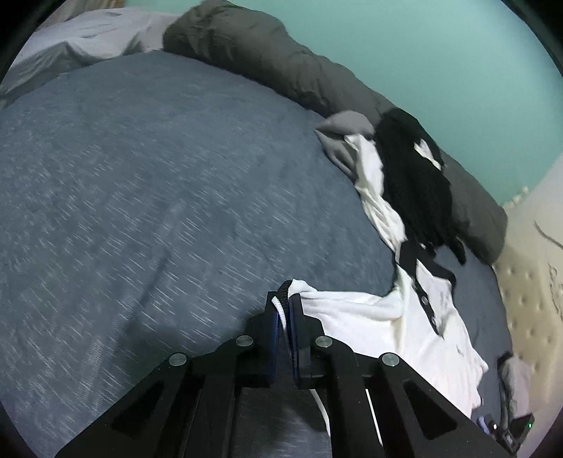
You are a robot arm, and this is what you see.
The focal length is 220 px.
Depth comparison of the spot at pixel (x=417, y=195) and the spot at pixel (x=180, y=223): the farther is the spot at pixel (x=417, y=195).
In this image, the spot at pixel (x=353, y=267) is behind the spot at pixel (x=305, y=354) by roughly 19.8 cm.
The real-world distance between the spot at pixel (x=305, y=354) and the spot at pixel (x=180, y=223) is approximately 16.4 cm.
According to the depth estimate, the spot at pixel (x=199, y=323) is 14.6 cm from the camera.
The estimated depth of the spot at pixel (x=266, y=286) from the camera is 19.4 cm.
